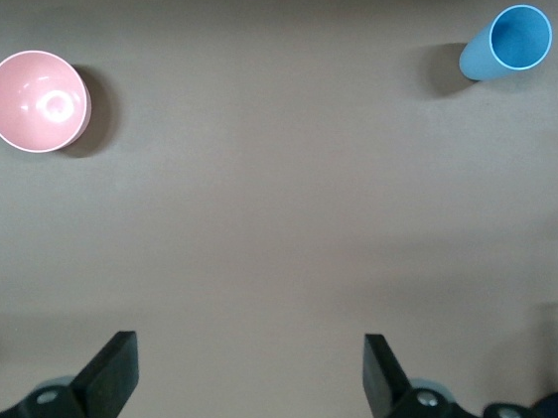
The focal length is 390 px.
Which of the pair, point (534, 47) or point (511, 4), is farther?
point (511, 4)

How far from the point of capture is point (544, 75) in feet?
1.86

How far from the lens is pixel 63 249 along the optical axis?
57.9cm

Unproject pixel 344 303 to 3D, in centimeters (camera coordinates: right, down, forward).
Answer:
(10.0, 14.5, 59.3)

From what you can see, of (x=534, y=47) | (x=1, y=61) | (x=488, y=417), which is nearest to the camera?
(x=488, y=417)

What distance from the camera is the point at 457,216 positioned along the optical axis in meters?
0.58

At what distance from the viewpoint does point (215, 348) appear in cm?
59.7

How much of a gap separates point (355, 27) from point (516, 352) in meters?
0.56

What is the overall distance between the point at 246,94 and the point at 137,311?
0.37m

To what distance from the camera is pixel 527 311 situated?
59.8 centimetres

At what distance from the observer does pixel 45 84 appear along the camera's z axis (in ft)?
1.78

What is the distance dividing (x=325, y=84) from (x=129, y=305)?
445 millimetres

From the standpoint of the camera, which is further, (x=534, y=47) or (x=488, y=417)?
(x=534, y=47)

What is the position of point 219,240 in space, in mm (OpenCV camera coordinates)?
(-89, 48, 581)

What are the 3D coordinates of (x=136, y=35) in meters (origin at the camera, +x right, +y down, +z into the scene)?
(-0.208, -0.253, 0.552)

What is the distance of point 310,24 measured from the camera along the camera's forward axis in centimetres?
55.5

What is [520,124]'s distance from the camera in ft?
1.88

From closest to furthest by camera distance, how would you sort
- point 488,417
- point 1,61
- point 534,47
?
point 488,417 < point 534,47 < point 1,61

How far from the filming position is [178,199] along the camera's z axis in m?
0.57

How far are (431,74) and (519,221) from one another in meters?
0.26

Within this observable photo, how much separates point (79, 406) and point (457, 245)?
58.1 cm

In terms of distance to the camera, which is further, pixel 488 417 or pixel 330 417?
pixel 330 417

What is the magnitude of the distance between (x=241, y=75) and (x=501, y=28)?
36.7 cm
